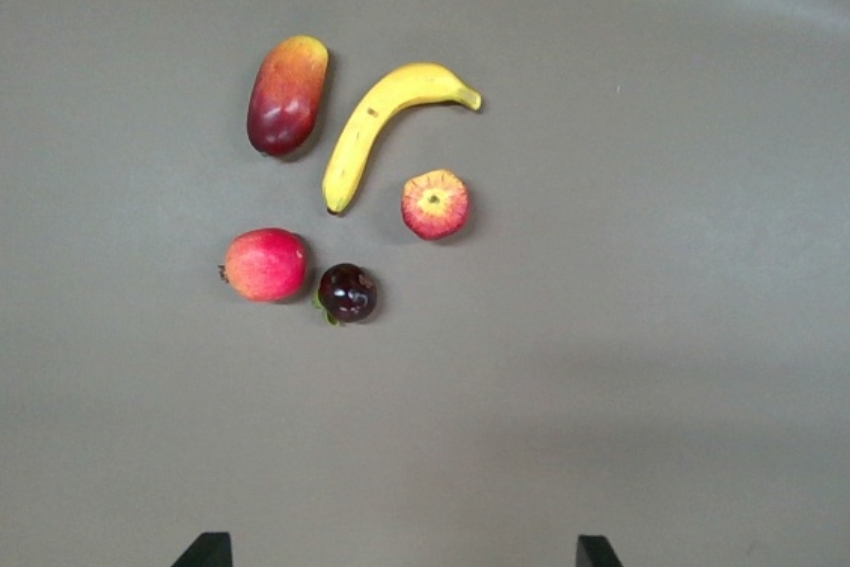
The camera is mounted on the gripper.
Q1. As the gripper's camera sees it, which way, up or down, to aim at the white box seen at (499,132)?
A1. White box not found

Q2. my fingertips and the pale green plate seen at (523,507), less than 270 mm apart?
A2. Not found

